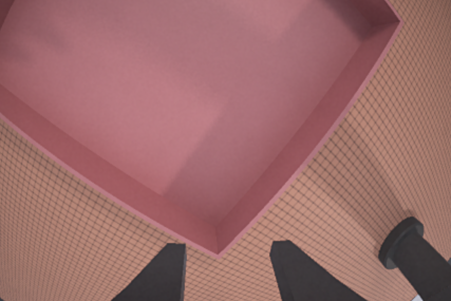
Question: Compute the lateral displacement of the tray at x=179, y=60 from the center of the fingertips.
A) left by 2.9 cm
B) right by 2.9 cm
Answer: A

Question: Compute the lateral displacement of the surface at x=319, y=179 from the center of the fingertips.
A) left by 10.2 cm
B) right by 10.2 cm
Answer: B

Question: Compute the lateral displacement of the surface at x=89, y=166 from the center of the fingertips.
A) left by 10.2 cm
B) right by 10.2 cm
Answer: A

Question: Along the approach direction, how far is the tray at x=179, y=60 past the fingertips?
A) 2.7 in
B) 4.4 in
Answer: B

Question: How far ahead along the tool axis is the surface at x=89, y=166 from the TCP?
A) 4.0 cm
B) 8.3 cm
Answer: B

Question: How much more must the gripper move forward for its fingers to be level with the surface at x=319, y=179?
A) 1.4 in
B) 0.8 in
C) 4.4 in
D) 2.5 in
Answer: C

